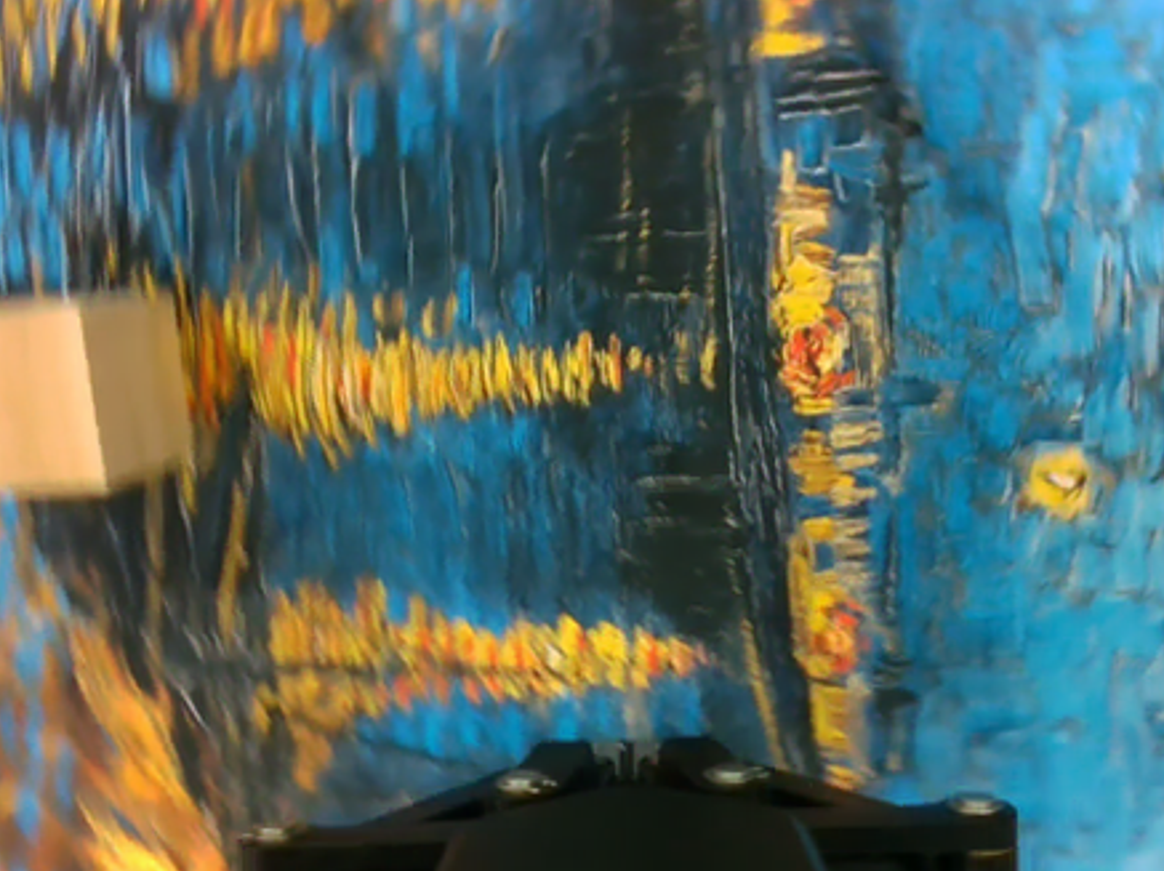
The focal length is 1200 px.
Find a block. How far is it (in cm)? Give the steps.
Location: (59, 390)
Endpoints: (50, 299), (68, 496)
Span in pixels = √((68 − 50)² + (496 − 299)²) = 198 px
Physical span ≈ 6.6 cm
Distance = focal length × physical span / span in pixels = 1200 × 6.6 / 198 = 40.0 cm
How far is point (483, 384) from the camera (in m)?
0.442
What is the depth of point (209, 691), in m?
0.484
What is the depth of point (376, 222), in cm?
43.8
